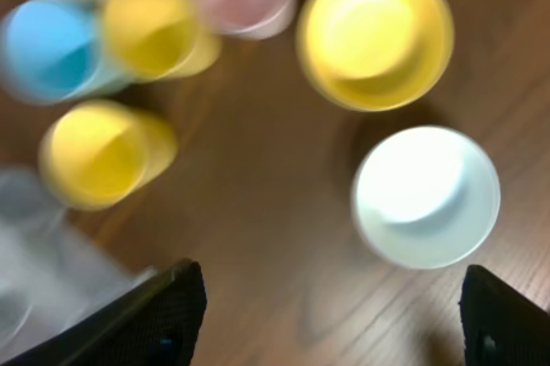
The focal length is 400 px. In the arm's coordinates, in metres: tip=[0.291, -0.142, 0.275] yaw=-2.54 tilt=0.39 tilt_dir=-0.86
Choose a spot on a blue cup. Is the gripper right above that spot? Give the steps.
Blue cup: at (52, 63)
Where the gripper would land: (341, 173)
Error right in the picture ≈ -0.241 m
Error up in the picture ≈ 0.095 m
Picture right, in the arm's axes = (cos(yaw), sin(yaw)) = (cos(-2.54), sin(-2.54)) = (-0.824, -0.566)
Picture up, in the arm's axes = (-sin(yaw), cos(yaw)) = (0.566, -0.824)
Move = error right × picture right + error up × picture up = -0.241 × (-0.824, -0.566) + 0.095 × (0.566, -0.824) = (0.252, 0.058) m
New position = tip + move = (0.291, -0.142) + (0.252, 0.058) = (0.543, -0.084) m
Distance to move = √(0.252² + 0.058²) = 0.259 m
Lined up (within 0.02 m)? 0.259 ≥ 0.02, so no
